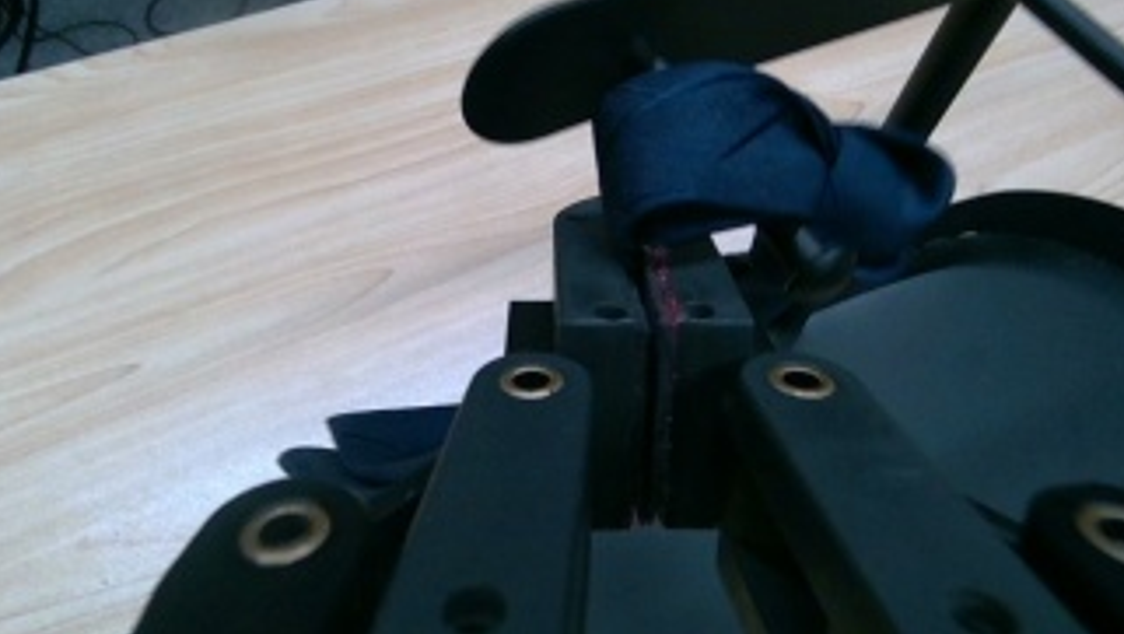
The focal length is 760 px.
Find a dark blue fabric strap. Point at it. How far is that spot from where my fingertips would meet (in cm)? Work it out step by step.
Where the fingertips would meet: at (611, 268), depth ~ 11.4 cm
Dark blue fabric strap: at (723, 155), depth ~ 8.3 cm
Forward = object depth - fingertip depth = 8.3 - 11.4 = -3.1 cm
Right of the fingertips ~ 1.0 cm
Down from the fingertips ~ -1.4 cm
Distance = sqrt(forward**2 + right**2 + down**2) = sqrt((-3.1)**2 + 1.0**2 + (-1.4)**2) = 3.5 cm
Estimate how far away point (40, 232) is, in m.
0.312
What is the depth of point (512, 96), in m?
0.101
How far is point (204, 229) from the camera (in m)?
0.313
